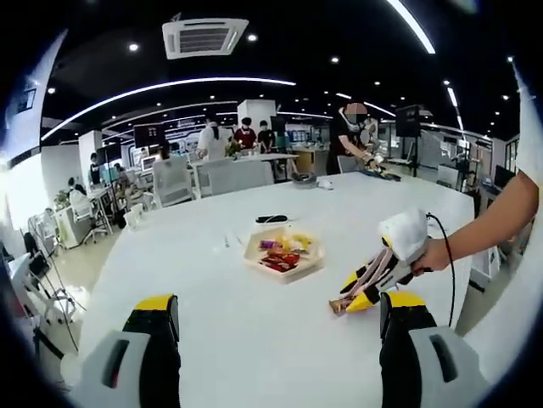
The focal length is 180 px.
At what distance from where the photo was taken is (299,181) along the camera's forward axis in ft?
3.571

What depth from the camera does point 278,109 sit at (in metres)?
5.425

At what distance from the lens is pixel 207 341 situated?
0.792 ft

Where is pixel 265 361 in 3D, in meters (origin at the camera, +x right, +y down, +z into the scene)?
(-0.016, 0.238, 0.210)

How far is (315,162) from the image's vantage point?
15.164 feet

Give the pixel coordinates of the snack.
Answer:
[339,303]

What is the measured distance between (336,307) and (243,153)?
3944mm

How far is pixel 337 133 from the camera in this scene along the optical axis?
5.102ft

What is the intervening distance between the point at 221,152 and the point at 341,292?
94.84 inches

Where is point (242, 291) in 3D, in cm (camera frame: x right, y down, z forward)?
(-7.5, 17.8, 36.3)

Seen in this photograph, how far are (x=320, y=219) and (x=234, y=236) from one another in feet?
1.076

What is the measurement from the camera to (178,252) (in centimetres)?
50.2

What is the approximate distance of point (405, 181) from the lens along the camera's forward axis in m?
1.252

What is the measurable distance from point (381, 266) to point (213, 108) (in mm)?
6580

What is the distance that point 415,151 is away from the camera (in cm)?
152.4

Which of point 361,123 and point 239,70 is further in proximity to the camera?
point 239,70

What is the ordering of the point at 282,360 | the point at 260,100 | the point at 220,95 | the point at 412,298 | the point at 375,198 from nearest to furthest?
the point at 412,298 → the point at 282,360 → the point at 375,198 → the point at 220,95 → the point at 260,100

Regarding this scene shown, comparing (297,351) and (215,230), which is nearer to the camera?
(297,351)
